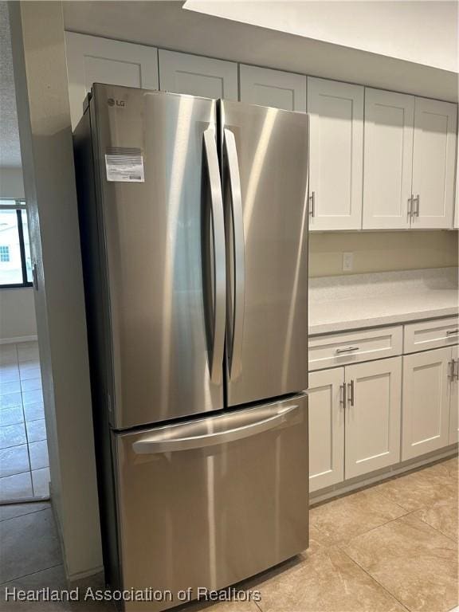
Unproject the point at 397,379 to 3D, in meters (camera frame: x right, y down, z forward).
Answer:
(0.91, 0.40, 2.52)

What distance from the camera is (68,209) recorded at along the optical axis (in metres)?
1.67

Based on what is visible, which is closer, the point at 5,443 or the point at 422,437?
the point at 422,437

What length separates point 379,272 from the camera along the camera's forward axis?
127 inches

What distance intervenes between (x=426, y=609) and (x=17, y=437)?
110 inches

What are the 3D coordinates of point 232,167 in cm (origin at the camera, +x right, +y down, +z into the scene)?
(1, -46, 156)

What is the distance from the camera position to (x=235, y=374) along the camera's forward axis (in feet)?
5.50

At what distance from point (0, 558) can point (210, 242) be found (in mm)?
1731

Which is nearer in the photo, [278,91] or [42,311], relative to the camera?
[42,311]

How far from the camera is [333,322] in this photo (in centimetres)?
225

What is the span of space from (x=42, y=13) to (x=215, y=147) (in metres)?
0.74

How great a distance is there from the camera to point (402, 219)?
2.92m

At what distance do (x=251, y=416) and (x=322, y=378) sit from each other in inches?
24.8

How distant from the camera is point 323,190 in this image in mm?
2572

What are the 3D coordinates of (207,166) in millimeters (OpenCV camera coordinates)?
(-72, -460, 1526)

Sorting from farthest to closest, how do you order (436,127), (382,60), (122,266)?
(436,127)
(382,60)
(122,266)

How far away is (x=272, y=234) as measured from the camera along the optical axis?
1.70 metres

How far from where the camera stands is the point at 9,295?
6.58 m

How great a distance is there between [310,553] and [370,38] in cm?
240

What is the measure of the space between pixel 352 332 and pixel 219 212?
1112 mm

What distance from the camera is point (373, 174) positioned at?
2738 millimetres

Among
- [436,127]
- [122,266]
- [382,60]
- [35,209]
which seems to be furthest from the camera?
[436,127]
